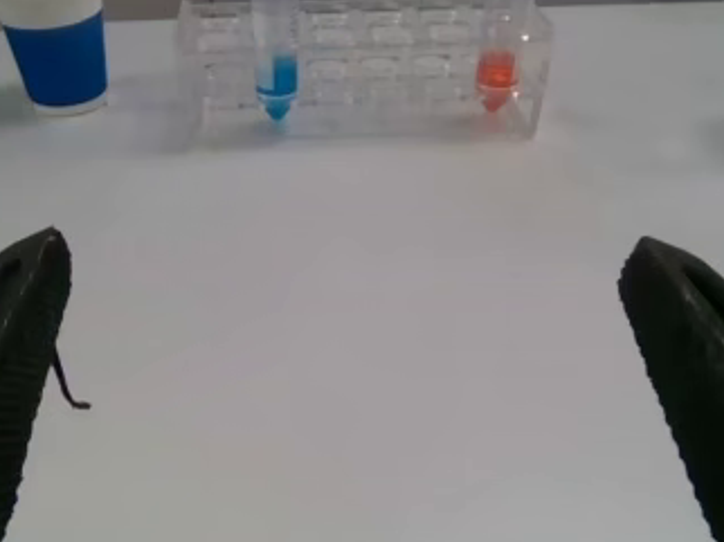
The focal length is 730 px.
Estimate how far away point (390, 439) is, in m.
0.302
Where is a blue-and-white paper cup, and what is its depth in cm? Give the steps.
Position in the image: (61, 64)
Edge pixels: (7, 39), (102, 35)
Size in the image = √((102 − 7)² + (39 − 35)²) = 95 px
True size ≈ 6.3 cm
Distance = focal length × true size ÷ size in the image = 730 × 6.3 ÷ 95 = 48.4 cm
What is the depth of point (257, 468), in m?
0.293
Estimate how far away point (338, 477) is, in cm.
28.9
